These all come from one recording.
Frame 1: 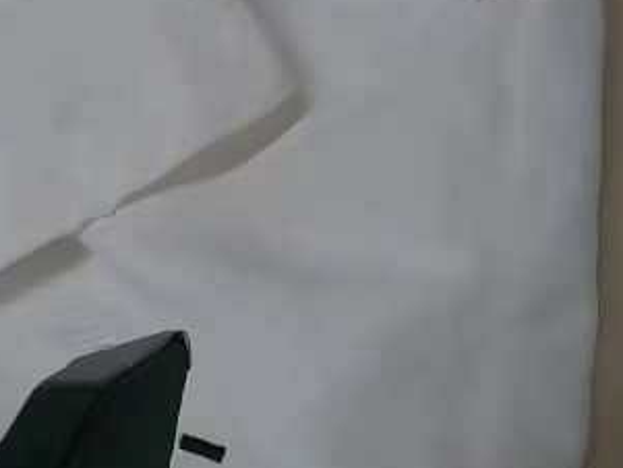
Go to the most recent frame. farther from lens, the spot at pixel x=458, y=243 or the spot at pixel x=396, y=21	spot at pixel x=396, y=21
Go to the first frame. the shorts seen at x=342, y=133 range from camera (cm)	18.6
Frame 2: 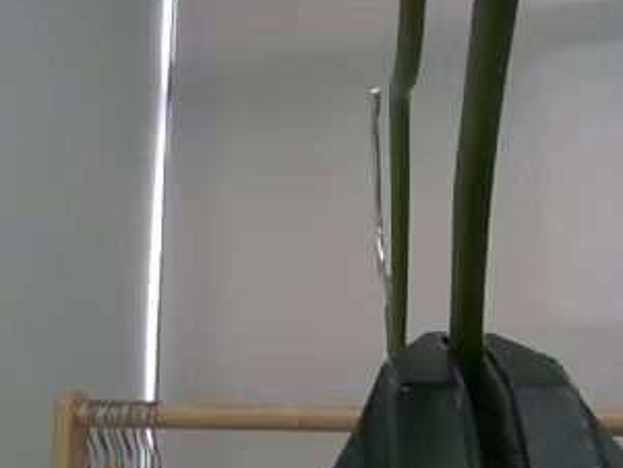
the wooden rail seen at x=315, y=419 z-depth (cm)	81.0
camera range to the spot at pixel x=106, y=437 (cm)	87.0
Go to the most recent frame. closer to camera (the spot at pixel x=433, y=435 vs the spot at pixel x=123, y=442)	spot at pixel x=433, y=435
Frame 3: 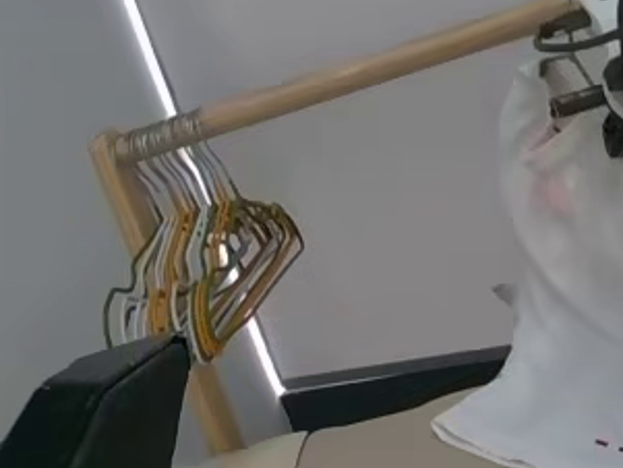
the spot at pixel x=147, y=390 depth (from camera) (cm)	8.8
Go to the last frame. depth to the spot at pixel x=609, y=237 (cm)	59.3
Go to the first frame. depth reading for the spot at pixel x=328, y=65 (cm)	19.7
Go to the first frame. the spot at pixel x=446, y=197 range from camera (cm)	16.7
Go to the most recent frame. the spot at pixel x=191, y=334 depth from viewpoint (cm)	68.5
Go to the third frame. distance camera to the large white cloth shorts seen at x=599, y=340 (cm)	63.3
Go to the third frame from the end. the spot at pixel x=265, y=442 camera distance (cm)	15.7
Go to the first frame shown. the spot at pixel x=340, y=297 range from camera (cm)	16.5
